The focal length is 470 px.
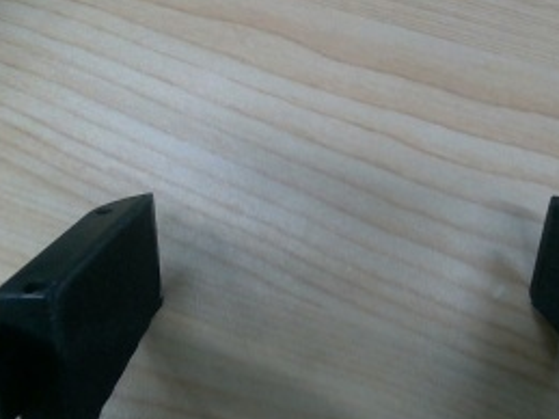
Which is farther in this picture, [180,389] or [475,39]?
[475,39]

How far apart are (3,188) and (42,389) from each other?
70 millimetres

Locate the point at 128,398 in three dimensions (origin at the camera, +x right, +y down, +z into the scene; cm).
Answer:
(-2.9, 3.7, 9.3)

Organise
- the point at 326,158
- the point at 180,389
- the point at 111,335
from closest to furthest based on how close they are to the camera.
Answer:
the point at 111,335 → the point at 180,389 → the point at 326,158

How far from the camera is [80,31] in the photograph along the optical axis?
13.9 centimetres

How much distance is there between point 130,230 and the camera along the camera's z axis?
3.10 inches

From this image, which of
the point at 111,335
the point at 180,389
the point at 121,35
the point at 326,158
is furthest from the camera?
the point at 121,35

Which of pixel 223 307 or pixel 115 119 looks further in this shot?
pixel 115 119

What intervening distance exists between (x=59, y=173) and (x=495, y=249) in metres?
0.105

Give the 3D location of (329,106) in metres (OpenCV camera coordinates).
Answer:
(0.013, -0.027, 0.123)

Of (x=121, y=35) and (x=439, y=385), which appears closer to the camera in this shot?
(x=439, y=385)

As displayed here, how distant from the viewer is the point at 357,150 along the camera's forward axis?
0.116 m

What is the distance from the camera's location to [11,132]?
0.124 m

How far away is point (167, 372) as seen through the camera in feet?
0.312

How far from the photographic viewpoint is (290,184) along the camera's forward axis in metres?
0.113

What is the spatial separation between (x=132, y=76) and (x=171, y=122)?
0.020m

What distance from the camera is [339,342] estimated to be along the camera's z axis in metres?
0.096

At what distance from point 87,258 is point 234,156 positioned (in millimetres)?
56

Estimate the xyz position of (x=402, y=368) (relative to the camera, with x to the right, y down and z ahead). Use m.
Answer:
(0.025, 0.032, 0.093)

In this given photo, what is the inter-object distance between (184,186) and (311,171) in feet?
0.101

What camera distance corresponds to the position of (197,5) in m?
0.142

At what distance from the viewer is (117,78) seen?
13.0 cm

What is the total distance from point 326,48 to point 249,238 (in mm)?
62
